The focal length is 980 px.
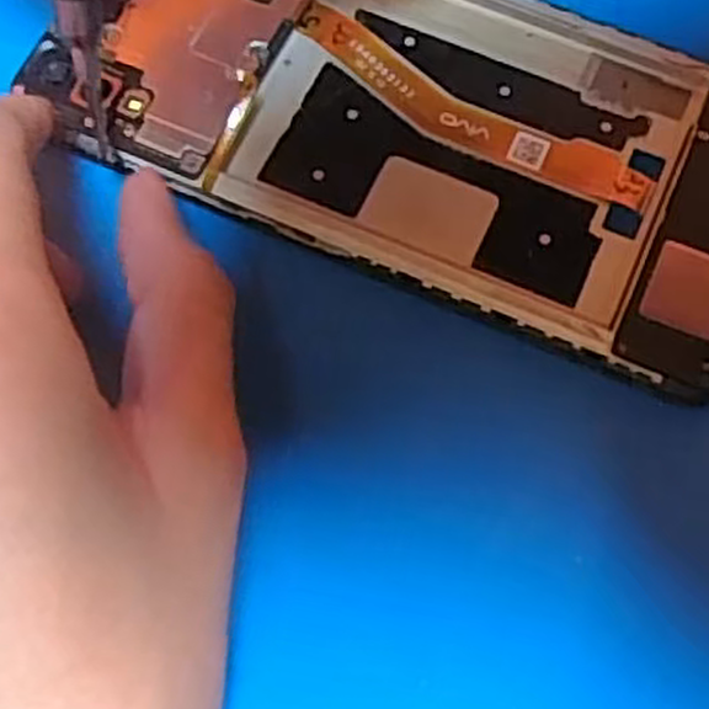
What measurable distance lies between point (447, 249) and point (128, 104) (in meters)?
0.070

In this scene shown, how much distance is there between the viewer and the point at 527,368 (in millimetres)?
180

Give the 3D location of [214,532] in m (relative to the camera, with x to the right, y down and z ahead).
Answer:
(-0.020, 0.026, 0.148)

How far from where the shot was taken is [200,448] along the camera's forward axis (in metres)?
0.151

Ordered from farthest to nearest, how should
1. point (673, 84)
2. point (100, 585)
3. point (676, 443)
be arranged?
point (673, 84) → point (676, 443) → point (100, 585)

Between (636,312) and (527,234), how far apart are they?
2.6 centimetres

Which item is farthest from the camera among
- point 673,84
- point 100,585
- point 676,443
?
point 673,84

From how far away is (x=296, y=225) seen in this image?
187 millimetres

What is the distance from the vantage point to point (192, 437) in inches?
5.96

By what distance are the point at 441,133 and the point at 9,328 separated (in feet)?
0.338

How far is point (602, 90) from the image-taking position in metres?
0.196

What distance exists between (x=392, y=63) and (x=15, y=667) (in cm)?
13.3

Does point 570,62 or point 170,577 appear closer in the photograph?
point 170,577

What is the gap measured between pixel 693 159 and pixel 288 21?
87 millimetres

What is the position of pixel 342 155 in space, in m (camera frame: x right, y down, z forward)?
(-0.002, -0.040, 0.195)

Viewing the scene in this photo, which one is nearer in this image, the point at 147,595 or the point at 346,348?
the point at 147,595

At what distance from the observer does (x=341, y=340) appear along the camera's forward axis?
0.184 meters

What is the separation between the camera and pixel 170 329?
161 mm

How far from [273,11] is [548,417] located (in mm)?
101

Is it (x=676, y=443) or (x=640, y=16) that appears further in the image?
(x=640, y=16)

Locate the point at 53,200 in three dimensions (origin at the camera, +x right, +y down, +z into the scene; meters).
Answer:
(-0.058, -0.030, 0.194)

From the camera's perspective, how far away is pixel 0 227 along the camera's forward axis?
0.132 metres

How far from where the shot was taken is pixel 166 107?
0.195 metres
